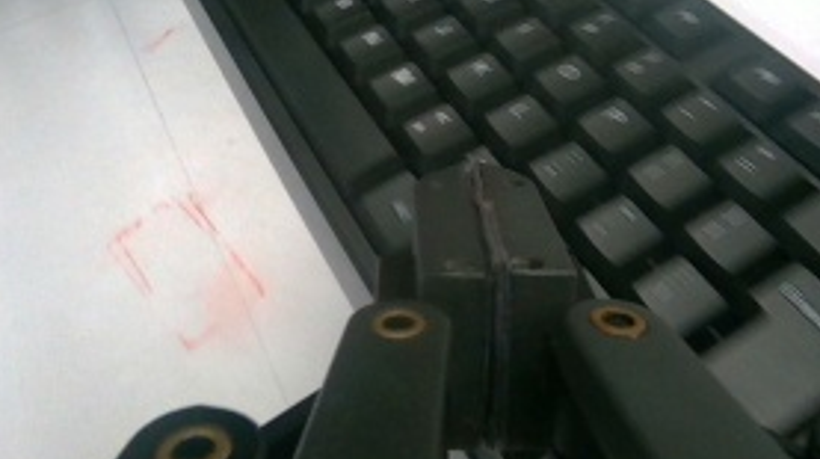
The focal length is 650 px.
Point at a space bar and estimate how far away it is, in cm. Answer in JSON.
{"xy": [347, 143], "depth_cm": 16.7}
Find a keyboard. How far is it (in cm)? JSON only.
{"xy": [451, 28], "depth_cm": 18.5}
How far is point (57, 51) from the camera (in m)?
0.224
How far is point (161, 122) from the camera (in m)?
0.201
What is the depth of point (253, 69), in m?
0.192
